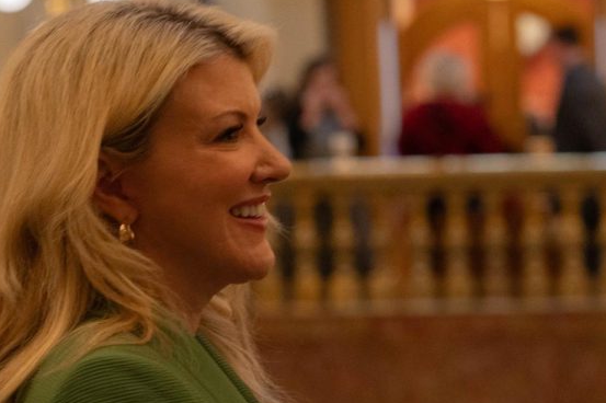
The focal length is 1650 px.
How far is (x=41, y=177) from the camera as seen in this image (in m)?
2.11

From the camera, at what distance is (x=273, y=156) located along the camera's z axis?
91.4 inches

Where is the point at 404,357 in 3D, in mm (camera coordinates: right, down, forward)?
(546, 837, 8841)

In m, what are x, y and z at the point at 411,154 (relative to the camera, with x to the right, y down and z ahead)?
(0.60, -0.26, 9.17)

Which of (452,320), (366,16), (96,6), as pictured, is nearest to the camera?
(96,6)

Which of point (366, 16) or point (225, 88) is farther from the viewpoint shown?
point (366, 16)

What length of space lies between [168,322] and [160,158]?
252 mm

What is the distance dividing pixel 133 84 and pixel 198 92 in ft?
0.33

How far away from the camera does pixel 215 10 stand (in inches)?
90.4

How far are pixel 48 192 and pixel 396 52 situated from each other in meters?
13.4

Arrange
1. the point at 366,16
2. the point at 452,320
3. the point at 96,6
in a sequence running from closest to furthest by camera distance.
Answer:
the point at 96,6, the point at 452,320, the point at 366,16

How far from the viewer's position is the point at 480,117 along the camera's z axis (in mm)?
9316

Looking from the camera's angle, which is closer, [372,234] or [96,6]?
[96,6]

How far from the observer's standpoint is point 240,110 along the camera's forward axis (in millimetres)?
2244

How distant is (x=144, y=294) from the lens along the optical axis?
207 centimetres

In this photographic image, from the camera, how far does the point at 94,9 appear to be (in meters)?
2.21

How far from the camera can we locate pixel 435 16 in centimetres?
1568

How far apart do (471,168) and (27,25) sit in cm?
508

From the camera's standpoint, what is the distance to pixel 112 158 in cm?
218

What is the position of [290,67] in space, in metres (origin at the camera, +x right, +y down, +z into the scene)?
(-0.09, -1.03, 12.80)

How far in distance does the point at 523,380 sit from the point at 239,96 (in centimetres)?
675

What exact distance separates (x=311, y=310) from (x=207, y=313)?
21.4 feet

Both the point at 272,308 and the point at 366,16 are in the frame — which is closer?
the point at 272,308
